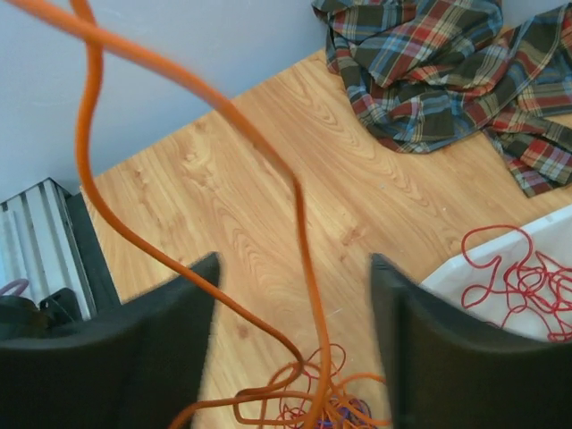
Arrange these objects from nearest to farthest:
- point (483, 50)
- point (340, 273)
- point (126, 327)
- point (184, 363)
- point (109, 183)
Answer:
point (126, 327), point (184, 363), point (340, 273), point (483, 50), point (109, 183)

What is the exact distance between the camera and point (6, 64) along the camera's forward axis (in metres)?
0.489

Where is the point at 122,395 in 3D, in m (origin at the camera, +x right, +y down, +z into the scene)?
(-0.029, 0.032, 0.069)

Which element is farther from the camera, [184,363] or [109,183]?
[109,183]

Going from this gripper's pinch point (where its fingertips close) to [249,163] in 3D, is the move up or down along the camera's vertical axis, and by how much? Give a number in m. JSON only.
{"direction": "up", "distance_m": 0.093}

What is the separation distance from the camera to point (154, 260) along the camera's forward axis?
0.513 m

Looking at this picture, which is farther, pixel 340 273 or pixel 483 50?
pixel 483 50

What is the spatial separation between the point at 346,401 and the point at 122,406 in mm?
341

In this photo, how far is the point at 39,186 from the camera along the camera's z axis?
628 mm

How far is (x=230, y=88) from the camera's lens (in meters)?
0.676

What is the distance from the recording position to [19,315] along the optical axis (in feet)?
1.185

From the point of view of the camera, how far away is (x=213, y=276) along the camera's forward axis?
128 millimetres

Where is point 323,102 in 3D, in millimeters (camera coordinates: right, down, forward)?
(58, -174, 592)

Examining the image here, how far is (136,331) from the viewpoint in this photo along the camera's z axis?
77mm

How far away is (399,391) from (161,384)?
0.179ft

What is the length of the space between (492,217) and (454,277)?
127 mm

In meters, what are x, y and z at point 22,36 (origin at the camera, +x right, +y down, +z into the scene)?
(-0.314, -0.213, 0.476)

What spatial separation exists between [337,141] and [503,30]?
0.328 m

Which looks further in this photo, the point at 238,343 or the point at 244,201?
the point at 244,201

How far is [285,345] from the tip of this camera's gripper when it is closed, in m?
0.288

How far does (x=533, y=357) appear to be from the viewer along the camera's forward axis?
4.1 centimetres

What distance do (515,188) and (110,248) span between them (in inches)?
21.00

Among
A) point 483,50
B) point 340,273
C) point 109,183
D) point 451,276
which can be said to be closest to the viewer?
point 451,276

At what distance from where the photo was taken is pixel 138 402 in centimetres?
7.5

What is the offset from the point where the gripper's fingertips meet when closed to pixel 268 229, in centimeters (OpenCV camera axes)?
(-2.5, 0.0, 35.1)

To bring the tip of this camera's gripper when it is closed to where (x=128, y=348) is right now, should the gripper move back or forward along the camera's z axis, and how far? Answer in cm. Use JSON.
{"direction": "back", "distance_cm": 7.8}

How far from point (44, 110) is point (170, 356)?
22.91 inches
